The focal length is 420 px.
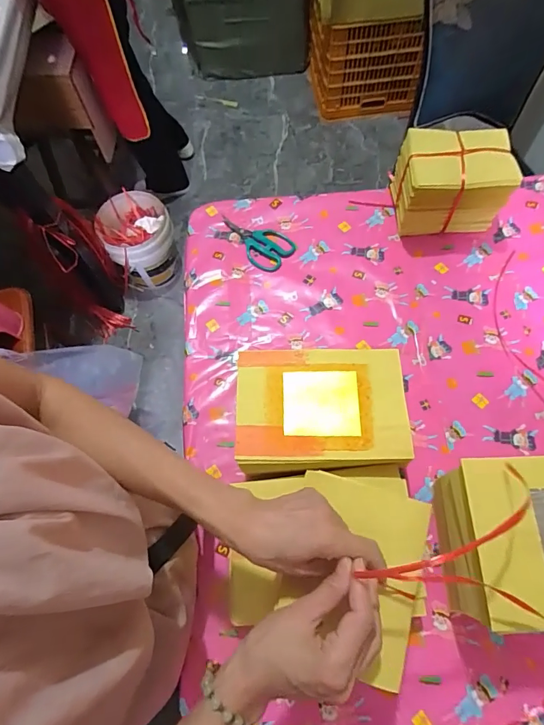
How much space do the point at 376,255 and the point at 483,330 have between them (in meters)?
0.222

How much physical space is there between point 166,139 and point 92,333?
0.838m

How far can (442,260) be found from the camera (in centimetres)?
74.5

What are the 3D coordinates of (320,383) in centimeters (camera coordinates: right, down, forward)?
(6.8, 2.9, 58.2)

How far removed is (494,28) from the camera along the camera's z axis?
40.09 inches

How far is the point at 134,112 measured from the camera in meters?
1.342

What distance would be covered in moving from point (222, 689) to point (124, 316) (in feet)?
4.649

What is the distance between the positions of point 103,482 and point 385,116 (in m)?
1.964

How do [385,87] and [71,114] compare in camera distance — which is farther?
[385,87]

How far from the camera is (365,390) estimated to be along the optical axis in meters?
0.575

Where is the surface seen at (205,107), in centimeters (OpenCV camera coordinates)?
(-30.4, -116.4, 190.5)

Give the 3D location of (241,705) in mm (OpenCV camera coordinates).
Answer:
(-23, 254, 310)

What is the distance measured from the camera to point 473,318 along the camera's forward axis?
2.299 feet

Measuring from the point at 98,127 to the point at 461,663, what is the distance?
1.656 meters

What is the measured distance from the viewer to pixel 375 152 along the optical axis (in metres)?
1.699

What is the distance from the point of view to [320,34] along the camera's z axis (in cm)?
166.0

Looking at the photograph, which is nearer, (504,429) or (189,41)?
(504,429)

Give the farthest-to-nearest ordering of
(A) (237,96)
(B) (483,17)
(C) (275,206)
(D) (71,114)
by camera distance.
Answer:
(A) (237,96) > (D) (71,114) > (B) (483,17) > (C) (275,206)

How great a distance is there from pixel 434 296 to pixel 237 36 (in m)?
1.823

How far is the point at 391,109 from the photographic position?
1766 millimetres

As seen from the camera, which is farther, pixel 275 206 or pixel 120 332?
pixel 120 332

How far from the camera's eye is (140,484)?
37.5 centimetres

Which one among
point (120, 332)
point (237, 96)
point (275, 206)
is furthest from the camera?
point (237, 96)
